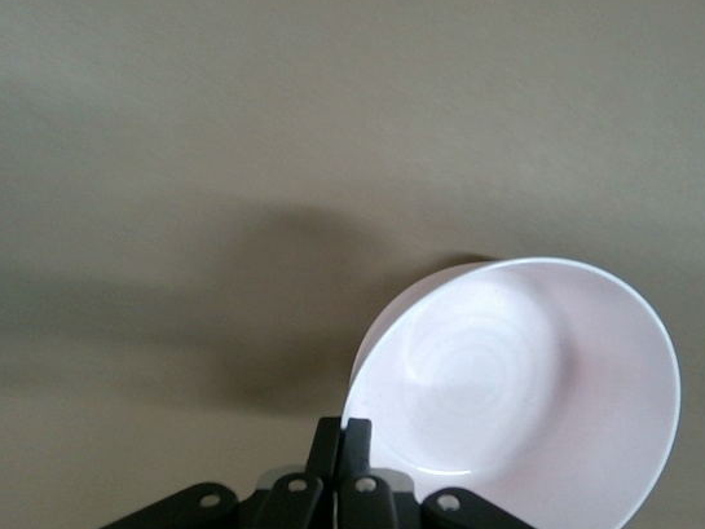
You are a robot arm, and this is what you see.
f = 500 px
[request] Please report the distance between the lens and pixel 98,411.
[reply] 0.259 m.
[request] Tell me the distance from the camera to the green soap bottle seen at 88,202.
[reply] There isn't a green soap bottle in this view.
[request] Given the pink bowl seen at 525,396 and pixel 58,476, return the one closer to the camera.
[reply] The pink bowl seen at 525,396.
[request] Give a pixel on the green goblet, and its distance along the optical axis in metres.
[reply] I'd need a view that shows the green goblet, and this one doesn't.
